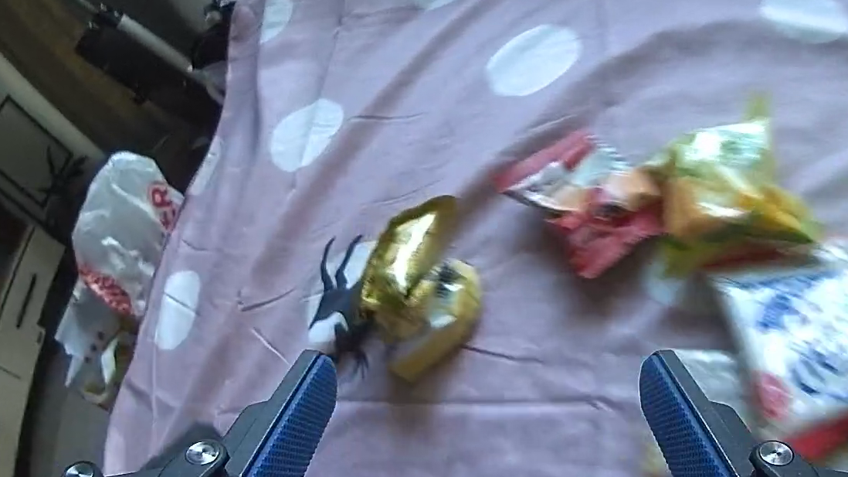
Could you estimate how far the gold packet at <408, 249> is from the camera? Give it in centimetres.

22.0 centimetres

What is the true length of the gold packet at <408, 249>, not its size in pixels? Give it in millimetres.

68 millimetres

